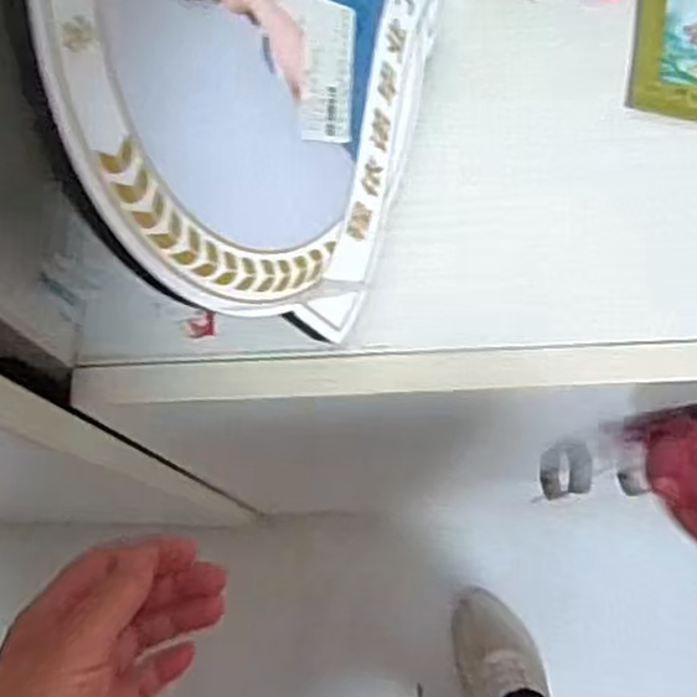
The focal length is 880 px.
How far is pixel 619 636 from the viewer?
119.1 cm

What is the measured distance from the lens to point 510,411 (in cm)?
119.6

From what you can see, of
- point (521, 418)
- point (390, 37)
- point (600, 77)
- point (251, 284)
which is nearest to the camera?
point (251, 284)

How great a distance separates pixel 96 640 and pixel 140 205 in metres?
0.197

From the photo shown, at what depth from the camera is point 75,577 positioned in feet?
1.352

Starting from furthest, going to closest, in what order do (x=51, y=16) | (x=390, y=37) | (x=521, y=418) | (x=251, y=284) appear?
(x=521, y=418) → (x=390, y=37) → (x=251, y=284) → (x=51, y=16)

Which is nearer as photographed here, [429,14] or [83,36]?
[83,36]

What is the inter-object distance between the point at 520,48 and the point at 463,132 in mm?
59

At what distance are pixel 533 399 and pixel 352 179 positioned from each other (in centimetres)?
83.6

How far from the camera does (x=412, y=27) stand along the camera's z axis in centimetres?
42.1

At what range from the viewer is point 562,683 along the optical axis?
121.0 cm

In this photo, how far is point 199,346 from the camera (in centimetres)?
42.2

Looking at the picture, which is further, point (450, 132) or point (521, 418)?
point (521, 418)

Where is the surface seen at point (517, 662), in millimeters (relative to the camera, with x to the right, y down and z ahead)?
(202, 371, 1114)

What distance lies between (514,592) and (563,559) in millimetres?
81

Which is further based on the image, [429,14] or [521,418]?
[521,418]

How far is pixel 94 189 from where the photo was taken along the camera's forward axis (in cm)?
26.4

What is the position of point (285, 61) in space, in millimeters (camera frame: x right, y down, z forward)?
(-25, -115, 338)

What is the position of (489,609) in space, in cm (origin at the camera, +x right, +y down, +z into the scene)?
(17.7, 32.4, 116.4)

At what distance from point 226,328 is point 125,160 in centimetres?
15.8

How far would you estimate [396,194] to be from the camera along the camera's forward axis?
42.7 cm

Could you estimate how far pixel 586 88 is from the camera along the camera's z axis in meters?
0.449

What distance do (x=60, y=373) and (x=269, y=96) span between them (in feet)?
0.562
